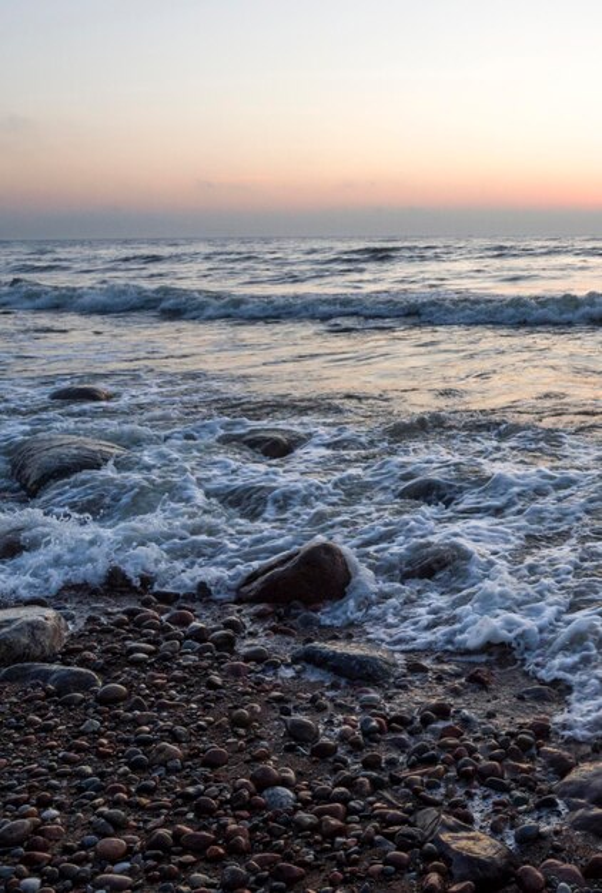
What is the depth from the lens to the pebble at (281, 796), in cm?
329.5
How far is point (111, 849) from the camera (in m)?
3.006
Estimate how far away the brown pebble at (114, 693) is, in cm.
413.3
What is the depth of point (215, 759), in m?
3.576
